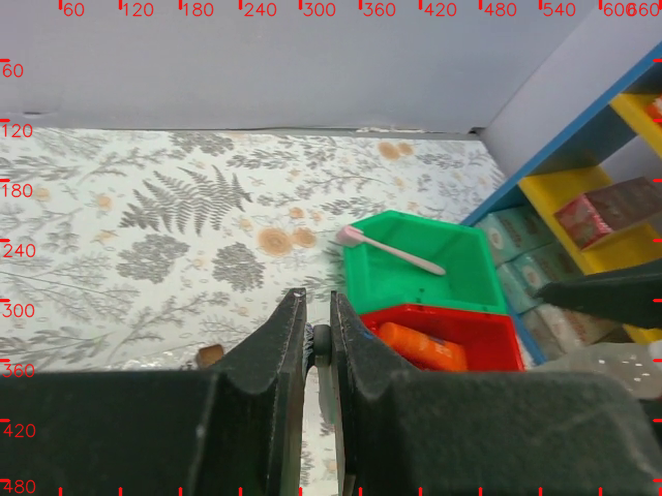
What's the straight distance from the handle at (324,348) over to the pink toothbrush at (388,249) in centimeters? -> 38.7 cm
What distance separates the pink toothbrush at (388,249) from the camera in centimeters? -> 50.2 cm
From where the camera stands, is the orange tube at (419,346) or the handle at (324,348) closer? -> the handle
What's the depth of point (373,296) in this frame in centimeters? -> 50.2 cm
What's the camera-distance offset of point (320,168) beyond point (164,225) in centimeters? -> 14.1 cm
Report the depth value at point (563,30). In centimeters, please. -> 68.0 cm
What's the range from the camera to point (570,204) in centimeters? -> 46.5 cm
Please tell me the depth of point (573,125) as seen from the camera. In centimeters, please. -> 45.4 cm
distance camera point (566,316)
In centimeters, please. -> 51.7 cm
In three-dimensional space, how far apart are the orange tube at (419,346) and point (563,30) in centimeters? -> 61.8 cm
